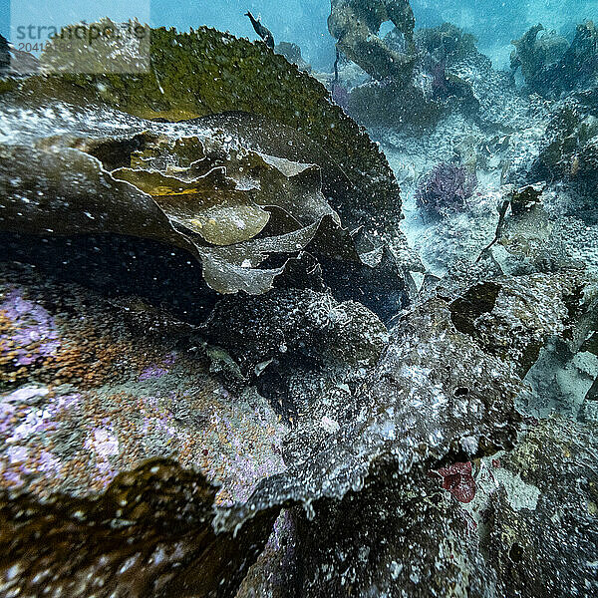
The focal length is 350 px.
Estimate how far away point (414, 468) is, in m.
0.39
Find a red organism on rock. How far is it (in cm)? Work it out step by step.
Location: (458, 480)
Endpoints: (448, 465), (470, 501)
Span in the image = sqrt((470 - 448)^2 + (501 - 465)^2) = 42 px
Actual span ≈ 6.0 cm
Depth = focal length * actual span / span in the image = 350 * 6.0 / 42 = 50.0 cm
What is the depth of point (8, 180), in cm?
38.6
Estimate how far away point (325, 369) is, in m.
0.60
